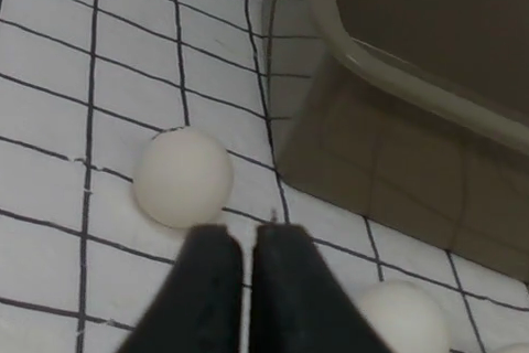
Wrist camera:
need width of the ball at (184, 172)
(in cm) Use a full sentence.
Width-wise, the ball at (184, 172) comes in at 3.7 centimetres.

